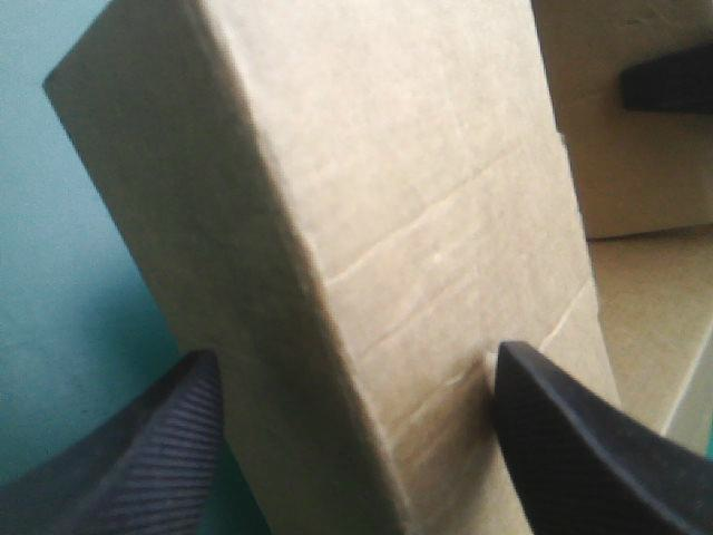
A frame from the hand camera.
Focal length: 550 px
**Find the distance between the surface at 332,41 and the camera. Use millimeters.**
96 millimeters

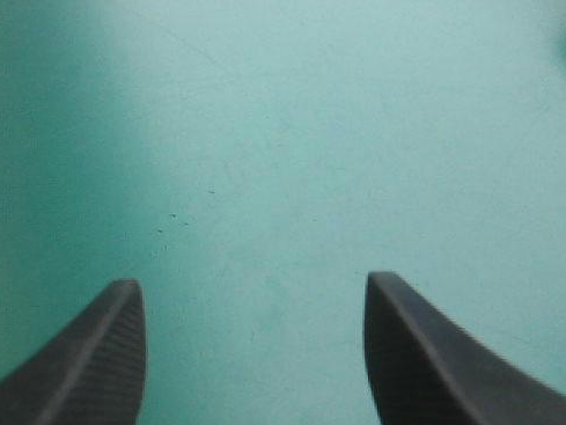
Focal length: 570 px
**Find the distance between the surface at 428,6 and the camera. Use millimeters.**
438 millimeters

